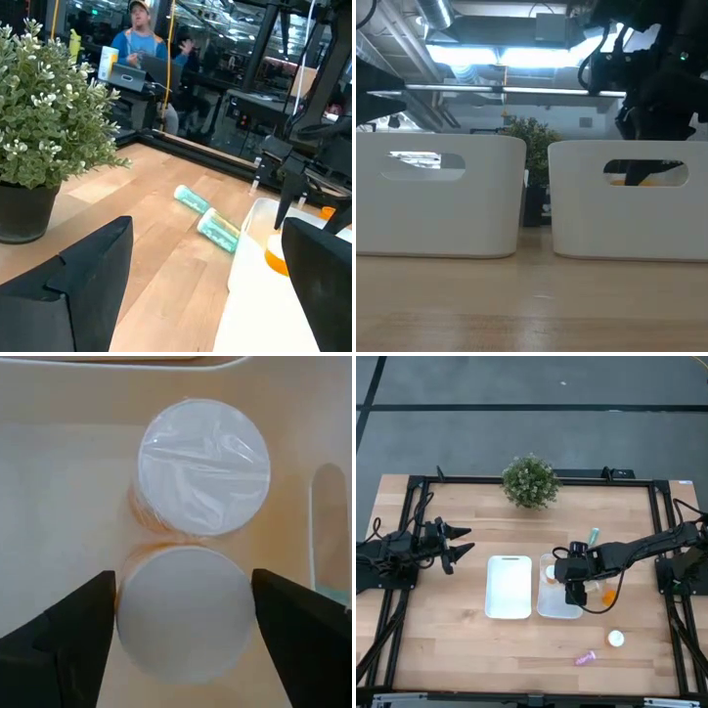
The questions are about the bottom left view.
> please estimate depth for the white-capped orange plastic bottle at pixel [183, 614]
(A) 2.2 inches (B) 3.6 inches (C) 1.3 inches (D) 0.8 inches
(B) 3.6 inches
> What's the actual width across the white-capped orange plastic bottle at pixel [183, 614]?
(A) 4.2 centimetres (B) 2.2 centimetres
(A) 4.2 centimetres
